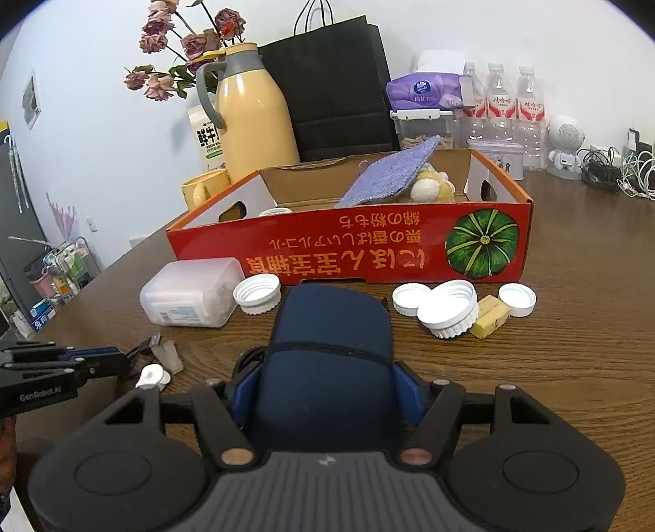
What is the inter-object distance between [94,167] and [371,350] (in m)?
1.544

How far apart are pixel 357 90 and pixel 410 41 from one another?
0.188 metres

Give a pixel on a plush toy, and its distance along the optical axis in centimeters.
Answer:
(434, 186), 21.3 centimeters

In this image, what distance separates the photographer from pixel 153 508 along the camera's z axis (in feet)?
0.118

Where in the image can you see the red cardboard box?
(369, 250)

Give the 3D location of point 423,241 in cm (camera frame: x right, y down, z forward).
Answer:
(7.1, -4.0, 21.5)

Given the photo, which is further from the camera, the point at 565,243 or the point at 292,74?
the point at 292,74

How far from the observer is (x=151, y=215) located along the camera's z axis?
3.431 ft

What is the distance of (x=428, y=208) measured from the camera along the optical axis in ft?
0.650

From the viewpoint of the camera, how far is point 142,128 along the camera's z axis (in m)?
0.809

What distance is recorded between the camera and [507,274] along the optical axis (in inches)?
8.36

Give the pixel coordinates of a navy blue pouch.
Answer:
(328,348)

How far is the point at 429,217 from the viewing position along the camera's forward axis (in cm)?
20.2

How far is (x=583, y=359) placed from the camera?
0.466 ft

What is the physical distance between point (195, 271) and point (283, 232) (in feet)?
0.290

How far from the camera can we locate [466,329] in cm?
19.0

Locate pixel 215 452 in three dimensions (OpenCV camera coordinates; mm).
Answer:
(-24, 34, 56)

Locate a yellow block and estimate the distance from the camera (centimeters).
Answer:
(489, 317), 17.8 centimeters

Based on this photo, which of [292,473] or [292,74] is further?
[292,74]

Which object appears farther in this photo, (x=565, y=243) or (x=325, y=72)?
(x=325, y=72)

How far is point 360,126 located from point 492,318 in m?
0.474

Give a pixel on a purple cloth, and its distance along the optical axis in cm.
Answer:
(389, 172), 24.6 cm
